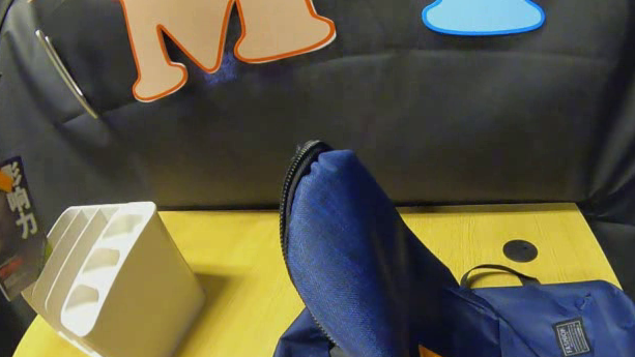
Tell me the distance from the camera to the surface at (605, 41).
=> 294mm
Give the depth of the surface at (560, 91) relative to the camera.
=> 361mm
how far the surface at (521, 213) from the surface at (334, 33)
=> 441mm
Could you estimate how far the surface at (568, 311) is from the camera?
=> 235mm
